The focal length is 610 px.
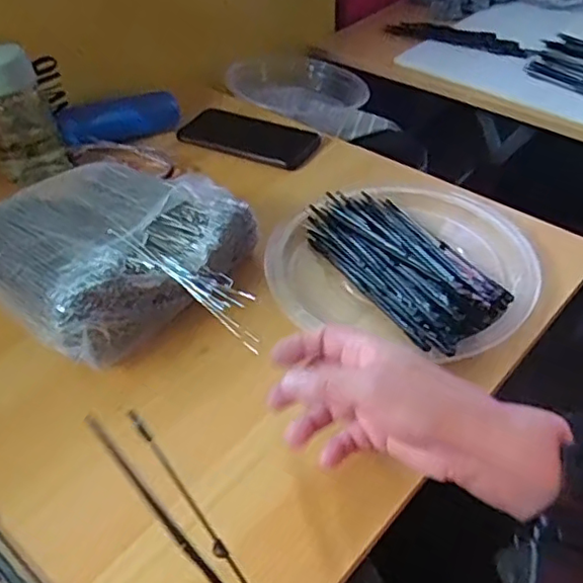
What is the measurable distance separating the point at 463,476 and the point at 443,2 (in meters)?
0.97

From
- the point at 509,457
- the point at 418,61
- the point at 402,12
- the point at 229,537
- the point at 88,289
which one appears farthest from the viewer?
the point at 402,12

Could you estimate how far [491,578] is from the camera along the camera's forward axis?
0.57 meters

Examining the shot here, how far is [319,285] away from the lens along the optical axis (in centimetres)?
54.4

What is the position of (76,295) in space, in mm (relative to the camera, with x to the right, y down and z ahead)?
(-156, 3, 444)

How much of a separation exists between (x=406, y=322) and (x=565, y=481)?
0.19 meters

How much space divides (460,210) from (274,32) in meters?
0.66

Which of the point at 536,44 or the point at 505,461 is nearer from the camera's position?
the point at 505,461

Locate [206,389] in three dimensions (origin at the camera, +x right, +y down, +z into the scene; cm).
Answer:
(-6.7, 7.8, 48.5)

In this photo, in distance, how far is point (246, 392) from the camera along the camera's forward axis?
48.8cm

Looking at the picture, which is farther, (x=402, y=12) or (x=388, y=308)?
(x=402, y=12)

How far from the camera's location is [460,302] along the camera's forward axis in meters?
0.47

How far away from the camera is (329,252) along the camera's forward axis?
566mm

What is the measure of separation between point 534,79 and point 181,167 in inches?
21.24

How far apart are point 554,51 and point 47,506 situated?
90.0cm

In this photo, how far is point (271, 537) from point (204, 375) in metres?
0.15

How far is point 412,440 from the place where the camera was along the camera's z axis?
1.130 ft

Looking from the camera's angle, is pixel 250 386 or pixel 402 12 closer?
pixel 250 386

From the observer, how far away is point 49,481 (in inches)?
16.66

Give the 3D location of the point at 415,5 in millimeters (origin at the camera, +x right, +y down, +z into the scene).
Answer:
(223, -514, 1096)

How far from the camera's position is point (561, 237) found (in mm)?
582

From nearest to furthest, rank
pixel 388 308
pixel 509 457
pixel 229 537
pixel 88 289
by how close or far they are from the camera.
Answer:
1. pixel 509 457
2. pixel 229 537
3. pixel 88 289
4. pixel 388 308

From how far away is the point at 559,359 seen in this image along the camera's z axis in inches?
54.13
